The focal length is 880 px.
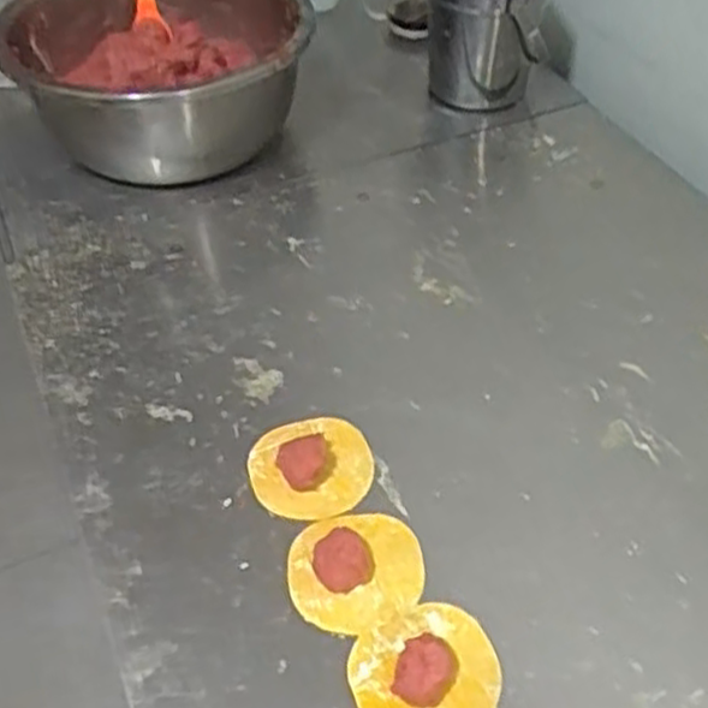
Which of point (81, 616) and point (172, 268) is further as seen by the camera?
point (81, 616)

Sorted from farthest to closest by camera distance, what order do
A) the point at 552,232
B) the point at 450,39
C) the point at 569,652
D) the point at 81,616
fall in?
1. the point at 81,616
2. the point at 450,39
3. the point at 552,232
4. the point at 569,652

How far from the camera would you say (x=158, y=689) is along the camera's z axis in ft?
1.62

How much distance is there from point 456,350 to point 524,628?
0.21m

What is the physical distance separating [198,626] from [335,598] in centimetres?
8.1

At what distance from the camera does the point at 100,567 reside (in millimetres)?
544

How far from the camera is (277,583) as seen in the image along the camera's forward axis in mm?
536

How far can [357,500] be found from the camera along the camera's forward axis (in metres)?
0.57

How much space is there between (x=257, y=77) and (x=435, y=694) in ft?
1.55

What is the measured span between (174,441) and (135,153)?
27.5 centimetres

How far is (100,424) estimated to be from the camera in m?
0.62

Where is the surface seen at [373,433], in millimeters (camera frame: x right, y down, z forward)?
(14, 55, 616)

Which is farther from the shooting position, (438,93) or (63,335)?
(438,93)

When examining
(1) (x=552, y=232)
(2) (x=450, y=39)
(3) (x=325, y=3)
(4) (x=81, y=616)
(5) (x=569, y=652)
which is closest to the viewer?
(5) (x=569, y=652)

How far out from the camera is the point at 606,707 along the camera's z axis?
47.6 centimetres

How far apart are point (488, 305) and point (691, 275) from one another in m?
0.17

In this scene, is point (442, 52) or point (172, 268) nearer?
point (172, 268)

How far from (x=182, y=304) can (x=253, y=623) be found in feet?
0.89

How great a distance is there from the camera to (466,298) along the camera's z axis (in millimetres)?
690

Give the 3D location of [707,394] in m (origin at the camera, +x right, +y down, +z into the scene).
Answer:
(0.254, 0.029, 0.626)

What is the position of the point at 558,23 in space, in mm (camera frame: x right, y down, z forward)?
(199, -323, 848)

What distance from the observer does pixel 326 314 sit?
0.68m

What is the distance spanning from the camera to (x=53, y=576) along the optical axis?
1384mm
